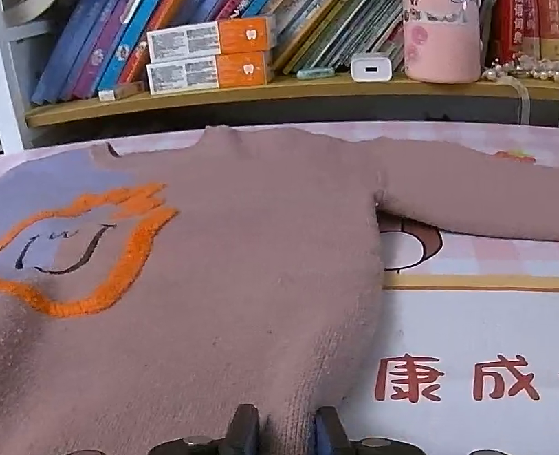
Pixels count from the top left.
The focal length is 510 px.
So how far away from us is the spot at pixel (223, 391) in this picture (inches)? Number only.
6.4
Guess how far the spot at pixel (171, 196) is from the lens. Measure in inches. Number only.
14.0
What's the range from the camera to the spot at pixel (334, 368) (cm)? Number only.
16.9
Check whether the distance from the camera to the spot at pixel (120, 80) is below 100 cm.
yes
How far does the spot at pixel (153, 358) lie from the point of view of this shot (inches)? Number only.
7.1
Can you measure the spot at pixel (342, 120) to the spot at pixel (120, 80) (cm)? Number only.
30.7
